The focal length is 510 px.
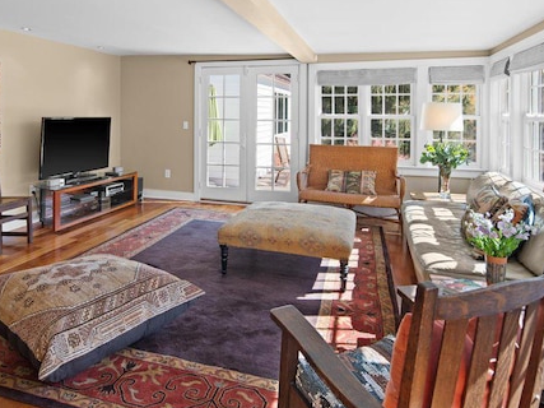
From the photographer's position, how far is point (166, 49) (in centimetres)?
681

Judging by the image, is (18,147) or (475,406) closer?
(475,406)

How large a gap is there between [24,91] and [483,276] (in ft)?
16.7

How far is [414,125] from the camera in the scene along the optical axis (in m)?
6.96

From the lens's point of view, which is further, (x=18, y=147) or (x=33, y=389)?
(x=18, y=147)

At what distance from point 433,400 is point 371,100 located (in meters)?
6.30

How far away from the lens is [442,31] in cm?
536

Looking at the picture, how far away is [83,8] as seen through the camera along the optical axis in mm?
4335

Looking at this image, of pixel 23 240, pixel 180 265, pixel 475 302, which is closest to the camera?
pixel 475 302

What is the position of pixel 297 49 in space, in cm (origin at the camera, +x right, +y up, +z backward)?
(27, 172, -578)

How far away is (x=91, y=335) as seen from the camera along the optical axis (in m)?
2.36

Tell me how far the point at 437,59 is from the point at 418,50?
274 millimetres

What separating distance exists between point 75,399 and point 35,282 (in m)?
0.72

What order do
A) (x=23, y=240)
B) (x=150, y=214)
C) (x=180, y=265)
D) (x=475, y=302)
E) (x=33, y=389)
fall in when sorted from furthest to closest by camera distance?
(x=150, y=214) → (x=23, y=240) → (x=180, y=265) → (x=33, y=389) → (x=475, y=302)

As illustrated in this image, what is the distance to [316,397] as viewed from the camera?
5.35 feet

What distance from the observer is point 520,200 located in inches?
134

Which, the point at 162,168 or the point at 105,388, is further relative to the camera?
the point at 162,168

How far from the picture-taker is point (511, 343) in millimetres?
1249

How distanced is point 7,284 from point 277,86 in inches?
210

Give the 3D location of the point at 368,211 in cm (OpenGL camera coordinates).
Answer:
(127, -10, -687)

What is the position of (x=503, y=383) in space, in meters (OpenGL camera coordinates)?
(0.57, -0.44, -1.28)

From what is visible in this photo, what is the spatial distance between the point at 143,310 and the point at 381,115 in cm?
524

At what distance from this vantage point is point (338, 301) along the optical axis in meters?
3.61
